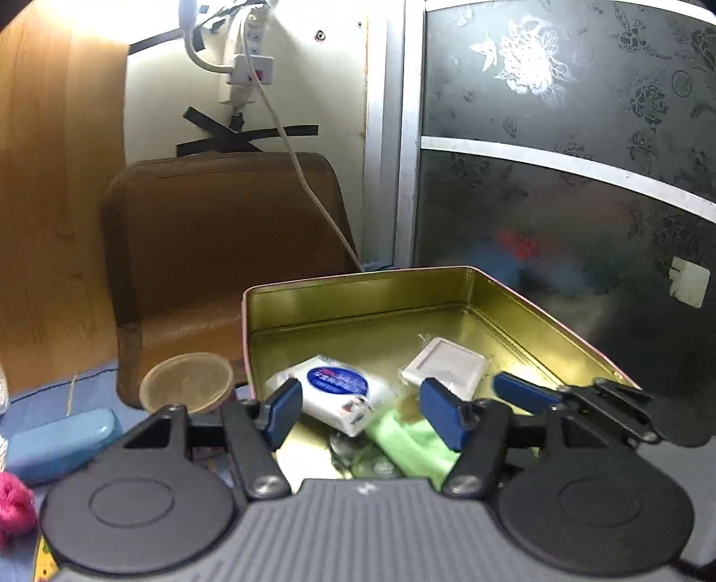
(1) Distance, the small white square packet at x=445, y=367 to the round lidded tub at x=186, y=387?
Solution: 23.3 centimetres
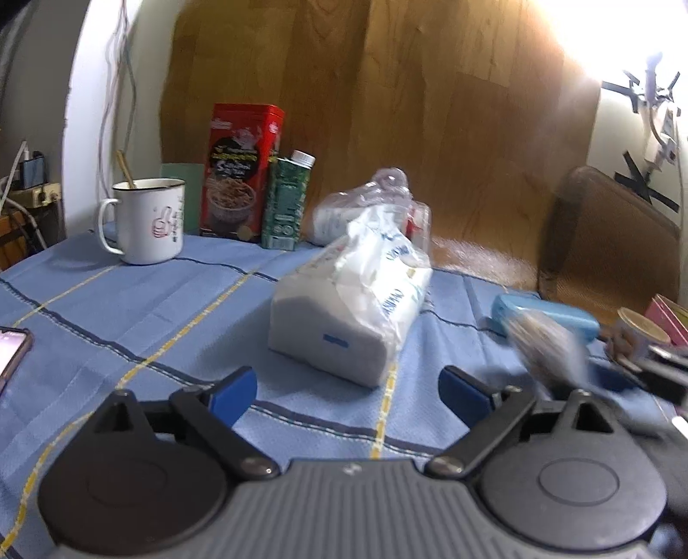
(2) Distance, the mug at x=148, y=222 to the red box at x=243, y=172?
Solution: 14.3 centimetres
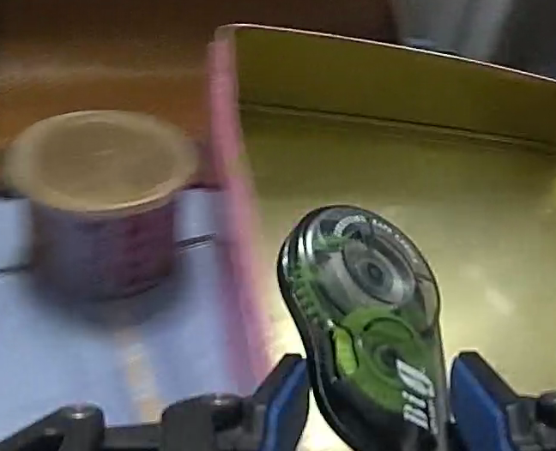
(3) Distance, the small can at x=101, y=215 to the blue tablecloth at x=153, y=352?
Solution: 6.2 centimetres
